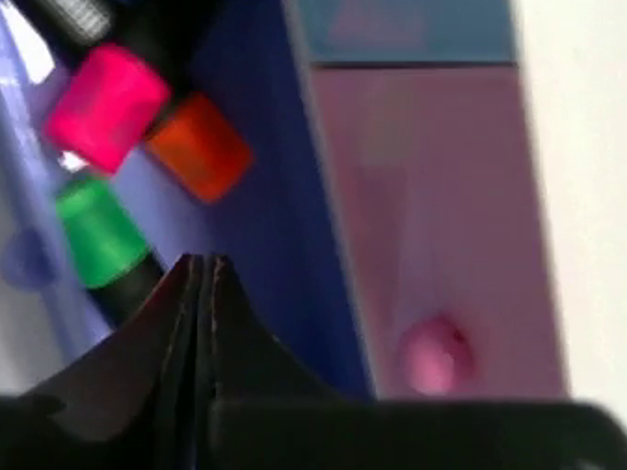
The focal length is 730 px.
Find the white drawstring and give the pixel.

not visible

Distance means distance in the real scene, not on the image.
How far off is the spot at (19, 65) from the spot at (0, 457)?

22.7cm

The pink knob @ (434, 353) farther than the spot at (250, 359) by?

9.5cm

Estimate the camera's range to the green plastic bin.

not visible

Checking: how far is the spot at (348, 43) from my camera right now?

17.9cm

